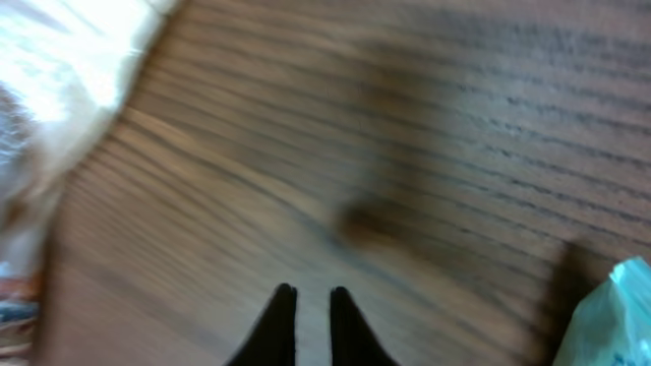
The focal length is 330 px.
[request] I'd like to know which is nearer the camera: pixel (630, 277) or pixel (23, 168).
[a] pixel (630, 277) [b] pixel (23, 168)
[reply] a
